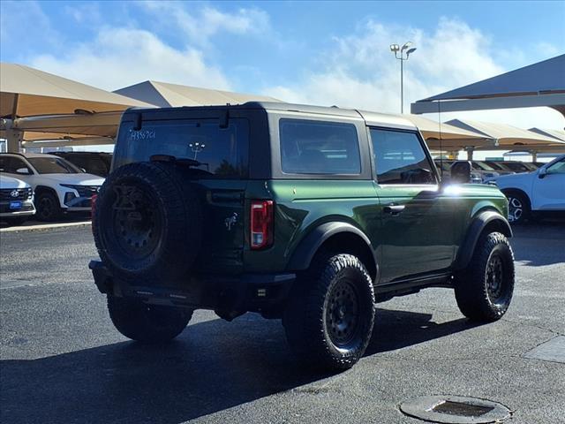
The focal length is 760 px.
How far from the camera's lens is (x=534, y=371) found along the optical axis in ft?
18.3

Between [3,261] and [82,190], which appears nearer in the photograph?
[3,261]

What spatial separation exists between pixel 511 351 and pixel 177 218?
297 centimetres

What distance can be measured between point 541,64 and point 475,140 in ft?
65.5

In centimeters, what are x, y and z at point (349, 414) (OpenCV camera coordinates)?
(41, 124, 468)

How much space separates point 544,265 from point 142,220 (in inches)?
303

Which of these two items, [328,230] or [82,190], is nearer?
[328,230]

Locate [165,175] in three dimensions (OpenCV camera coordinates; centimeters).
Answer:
(-80, -25, 522)

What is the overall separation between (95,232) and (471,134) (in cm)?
3593

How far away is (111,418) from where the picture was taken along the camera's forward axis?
4672 millimetres

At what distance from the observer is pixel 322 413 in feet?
15.4

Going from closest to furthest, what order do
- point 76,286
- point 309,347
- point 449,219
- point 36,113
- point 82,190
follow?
point 309,347
point 449,219
point 76,286
point 82,190
point 36,113

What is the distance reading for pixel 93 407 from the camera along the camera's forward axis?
4.89 m

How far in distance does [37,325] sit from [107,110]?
18351 mm

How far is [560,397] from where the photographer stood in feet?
16.2

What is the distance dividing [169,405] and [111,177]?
1.66 meters

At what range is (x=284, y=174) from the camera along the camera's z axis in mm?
5406

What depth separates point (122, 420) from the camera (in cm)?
464

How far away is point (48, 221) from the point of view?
1855 cm

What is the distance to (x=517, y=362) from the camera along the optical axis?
5.83m

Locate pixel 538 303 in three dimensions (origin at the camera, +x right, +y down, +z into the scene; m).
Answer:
(2.76, 0.99, 8.25)

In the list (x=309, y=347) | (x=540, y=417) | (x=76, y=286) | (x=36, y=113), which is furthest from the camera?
(x=36, y=113)
